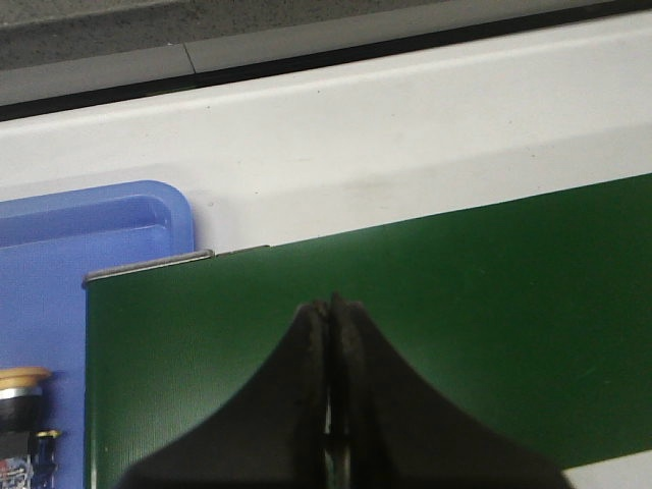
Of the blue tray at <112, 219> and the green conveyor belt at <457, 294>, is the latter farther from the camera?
nope

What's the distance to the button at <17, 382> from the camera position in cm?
about 30.5 cm

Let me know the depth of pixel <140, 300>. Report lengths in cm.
about 28.7 cm

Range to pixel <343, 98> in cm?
about 42.4 cm

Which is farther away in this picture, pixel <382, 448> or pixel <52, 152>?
pixel <52, 152>

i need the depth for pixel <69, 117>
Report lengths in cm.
about 42.3 cm

